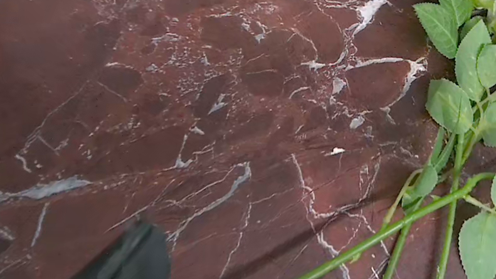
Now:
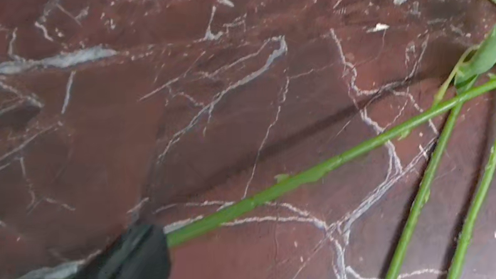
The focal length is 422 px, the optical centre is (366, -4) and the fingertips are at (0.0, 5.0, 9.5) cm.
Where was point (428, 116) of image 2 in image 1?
[380, 237]
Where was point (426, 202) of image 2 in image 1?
out of view
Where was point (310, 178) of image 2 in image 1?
out of view
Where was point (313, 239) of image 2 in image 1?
out of view
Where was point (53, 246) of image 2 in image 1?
out of view
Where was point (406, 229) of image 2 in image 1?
out of view
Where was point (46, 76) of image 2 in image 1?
[20, 208]
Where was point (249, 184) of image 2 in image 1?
out of view
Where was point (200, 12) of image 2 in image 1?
[173, 141]
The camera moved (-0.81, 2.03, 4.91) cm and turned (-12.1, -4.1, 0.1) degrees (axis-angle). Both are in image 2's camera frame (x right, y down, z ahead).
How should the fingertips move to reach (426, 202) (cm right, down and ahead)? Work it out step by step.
Match in image 1: out of view, so can't triangulate
Depth: about 25.4 cm
Right of the camera: about 3.6 cm
Down from the camera: about 11.6 cm
From the fingertips = (right, down, depth) - fingertips = (3.6, 11.6, 25.4) - (0.0, 5.0, 9.5) = (3.6, 6.6, 15.9) cm
Is that point where the fingertips would close? no
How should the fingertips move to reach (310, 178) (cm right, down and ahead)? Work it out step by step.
Match in image 1: out of view, so can't triangulate
Depth: about 23.7 cm
Right of the camera: about -3.1 cm
Down from the camera: about 9.6 cm
From the fingertips = (right, down, depth) - fingertips = (-3.1, 9.6, 23.7) - (0.0, 5.0, 9.5) = (-3.1, 4.6, 14.2) cm
Is that point where the fingertips would close? no
